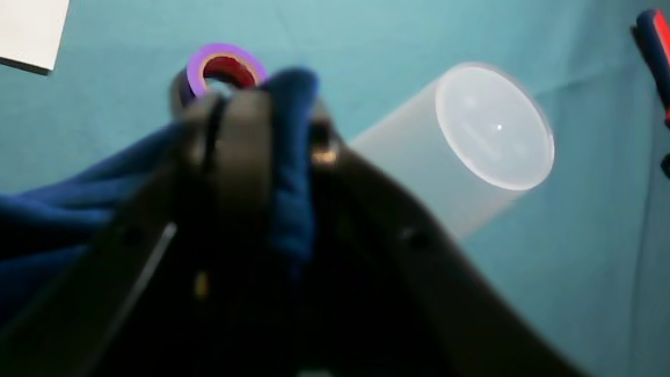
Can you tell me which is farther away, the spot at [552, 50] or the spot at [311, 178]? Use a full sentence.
Comparing the spot at [552, 50] with the spot at [311, 178], the object at greater depth is the spot at [552, 50].

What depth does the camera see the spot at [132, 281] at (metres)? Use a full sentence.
The estimated depth of the spot at [132, 281] from the camera is 0.07 meters.

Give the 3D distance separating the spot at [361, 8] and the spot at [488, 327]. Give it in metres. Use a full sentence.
The direct distance between the spot at [361, 8] and the spot at [488, 327] works out to 0.41 meters.

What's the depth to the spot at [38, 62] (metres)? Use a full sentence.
The camera sees the spot at [38, 62] at a depth of 0.31 meters.

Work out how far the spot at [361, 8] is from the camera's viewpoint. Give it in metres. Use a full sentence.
From the viewpoint of this photo, the spot at [361, 8] is 0.45 meters away.

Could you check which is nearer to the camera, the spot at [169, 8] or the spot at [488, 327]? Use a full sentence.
Depth-wise, of the spot at [169, 8] and the spot at [488, 327], the nearer is the spot at [488, 327].

